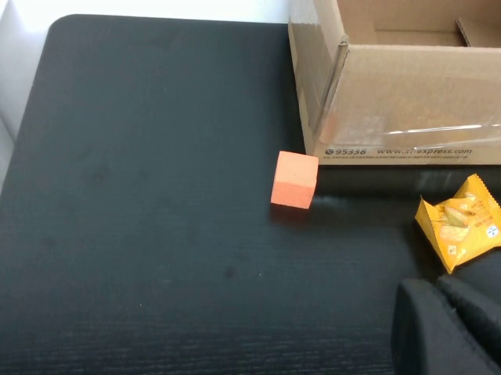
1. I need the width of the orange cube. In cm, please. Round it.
4 cm.
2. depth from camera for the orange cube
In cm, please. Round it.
42 cm.
